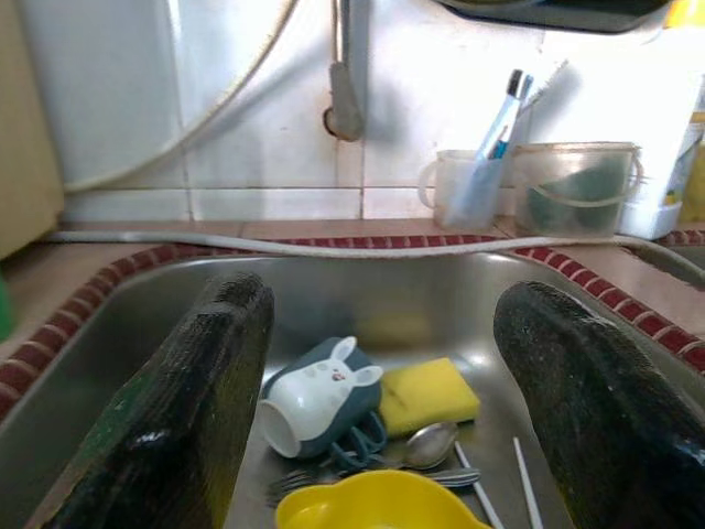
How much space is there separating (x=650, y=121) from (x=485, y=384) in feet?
1.041

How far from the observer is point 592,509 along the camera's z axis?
0.222ft

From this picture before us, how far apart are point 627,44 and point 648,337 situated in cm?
35.8

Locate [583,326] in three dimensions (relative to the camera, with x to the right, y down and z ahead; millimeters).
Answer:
(39, 10, 74)

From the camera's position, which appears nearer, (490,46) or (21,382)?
(21,382)

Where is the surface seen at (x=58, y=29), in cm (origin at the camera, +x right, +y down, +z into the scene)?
(-27.2, -21.8, 40.5)

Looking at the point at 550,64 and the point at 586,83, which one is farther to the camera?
the point at 586,83

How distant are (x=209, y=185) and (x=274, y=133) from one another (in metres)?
0.090

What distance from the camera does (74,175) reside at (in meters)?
0.451

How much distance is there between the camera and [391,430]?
0.405 m

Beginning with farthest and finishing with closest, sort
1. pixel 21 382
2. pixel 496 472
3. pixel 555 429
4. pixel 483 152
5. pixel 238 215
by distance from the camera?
pixel 238 215, pixel 483 152, pixel 496 472, pixel 21 382, pixel 555 429

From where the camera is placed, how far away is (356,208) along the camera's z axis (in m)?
0.512

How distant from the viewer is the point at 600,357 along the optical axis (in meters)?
0.067

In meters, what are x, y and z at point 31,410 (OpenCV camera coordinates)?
(-0.171, 0.077, 0.234)

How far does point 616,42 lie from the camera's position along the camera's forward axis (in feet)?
1.593

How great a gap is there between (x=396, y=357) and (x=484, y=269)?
13.4 cm

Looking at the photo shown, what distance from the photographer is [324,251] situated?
426 millimetres

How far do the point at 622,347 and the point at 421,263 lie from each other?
14.91 inches

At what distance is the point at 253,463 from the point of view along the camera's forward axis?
15.08 inches

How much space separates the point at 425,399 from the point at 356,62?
1.138ft

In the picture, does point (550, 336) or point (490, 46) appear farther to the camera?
point (490, 46)

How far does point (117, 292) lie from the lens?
0.351 m

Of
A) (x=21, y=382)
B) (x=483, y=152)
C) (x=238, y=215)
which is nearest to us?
(x=21, y=382)
